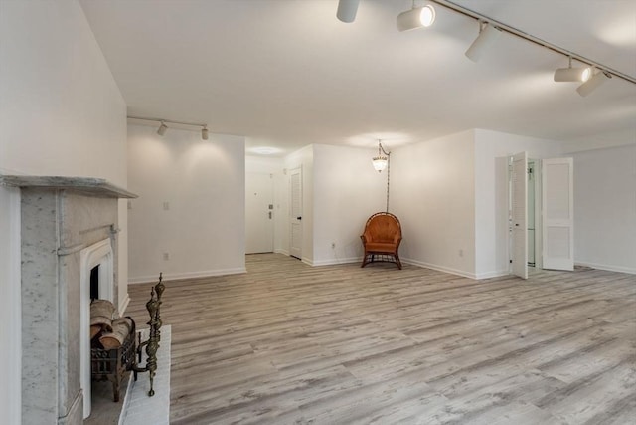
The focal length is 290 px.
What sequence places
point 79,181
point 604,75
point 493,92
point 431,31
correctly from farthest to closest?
1. point 493,92
2. point 604,75
3. point 431,31
4. point 79,181

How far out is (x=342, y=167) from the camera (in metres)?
6.25

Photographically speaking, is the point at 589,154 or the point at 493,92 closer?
the point at 493,92

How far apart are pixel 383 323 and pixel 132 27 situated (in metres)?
3.26

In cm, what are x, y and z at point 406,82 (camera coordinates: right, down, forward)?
(91, -133, 300)

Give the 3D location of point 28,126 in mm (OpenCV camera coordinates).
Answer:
(-1152, -340, 1170)

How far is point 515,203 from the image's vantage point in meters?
5.09

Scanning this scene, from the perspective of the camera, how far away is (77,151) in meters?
1.80

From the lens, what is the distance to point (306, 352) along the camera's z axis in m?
2.38

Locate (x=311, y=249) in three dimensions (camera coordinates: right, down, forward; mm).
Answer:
(-133, 756, 6051)

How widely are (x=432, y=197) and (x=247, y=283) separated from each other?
3711mm

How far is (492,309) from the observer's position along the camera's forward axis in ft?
11.1

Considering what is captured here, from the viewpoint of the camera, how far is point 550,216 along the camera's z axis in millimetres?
5605

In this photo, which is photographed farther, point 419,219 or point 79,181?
point 419,219

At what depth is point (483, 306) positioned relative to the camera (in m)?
3.48

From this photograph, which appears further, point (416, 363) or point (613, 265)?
point (613, 265)

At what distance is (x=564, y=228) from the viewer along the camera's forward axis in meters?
5.53

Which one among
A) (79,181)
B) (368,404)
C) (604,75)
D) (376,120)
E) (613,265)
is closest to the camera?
(79,181)

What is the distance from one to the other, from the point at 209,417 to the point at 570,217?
6.64m

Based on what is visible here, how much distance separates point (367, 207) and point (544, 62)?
420 cm

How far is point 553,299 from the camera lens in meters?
3.78

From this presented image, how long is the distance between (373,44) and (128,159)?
3999mm

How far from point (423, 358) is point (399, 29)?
2.32 m
